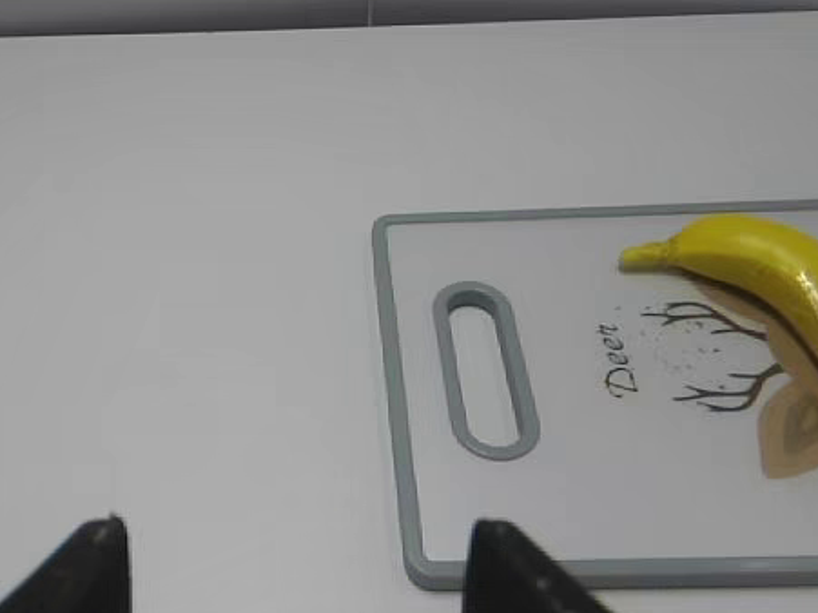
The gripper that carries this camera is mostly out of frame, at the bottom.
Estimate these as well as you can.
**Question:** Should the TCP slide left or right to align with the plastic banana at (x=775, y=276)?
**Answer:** Right.

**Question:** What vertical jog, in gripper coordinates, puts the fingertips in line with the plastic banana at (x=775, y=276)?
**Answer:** 4.7cm down.

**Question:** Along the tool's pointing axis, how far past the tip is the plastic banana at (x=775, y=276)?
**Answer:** About 32.3cm.

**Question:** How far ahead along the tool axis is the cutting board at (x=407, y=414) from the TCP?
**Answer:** About 29.1cm.

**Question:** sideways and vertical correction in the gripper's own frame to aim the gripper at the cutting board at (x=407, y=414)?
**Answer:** 5.7cm right, 10.7cm down.

